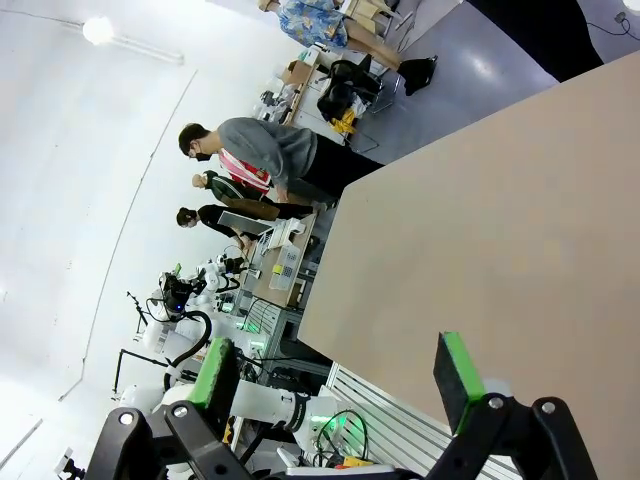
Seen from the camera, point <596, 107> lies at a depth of 40.5 cm.
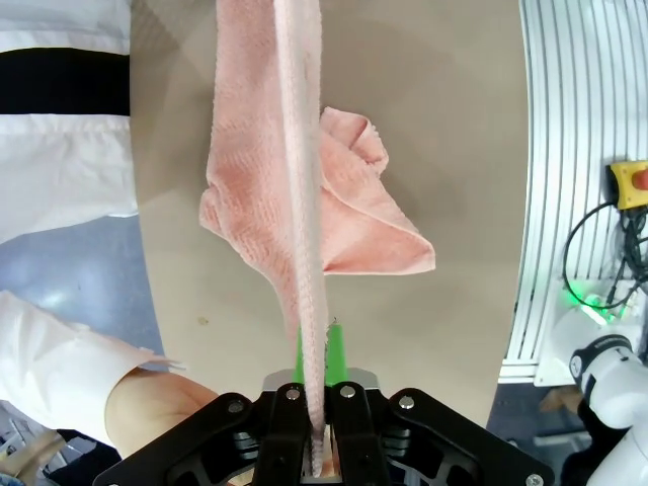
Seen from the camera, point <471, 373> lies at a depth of 53.0 cm.
